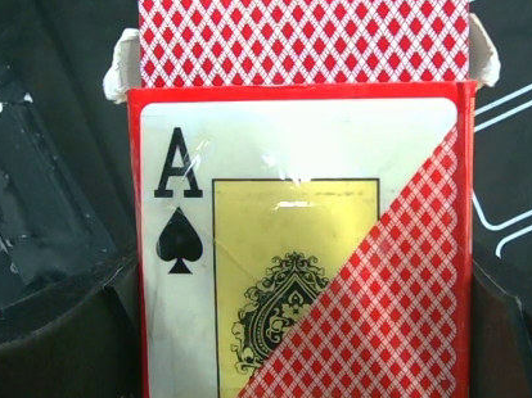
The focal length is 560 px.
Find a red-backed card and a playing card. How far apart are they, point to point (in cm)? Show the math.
Red-backed card: pixel (328, 5), depth ≈ 10.3 cm
Playing card: pixel (275, 168), depth ≈ 10.4 cm
Difference across the image ≈ 3.2 cm
Depth difference = 10.4 - 10.3 = 0.1 cm
Distance = √(difference across the image² + depth difference²) = √(3.2² + 0.1²) = 3.2 cm
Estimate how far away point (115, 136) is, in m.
0.346
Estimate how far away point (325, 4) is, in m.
0.103
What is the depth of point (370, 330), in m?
0.103
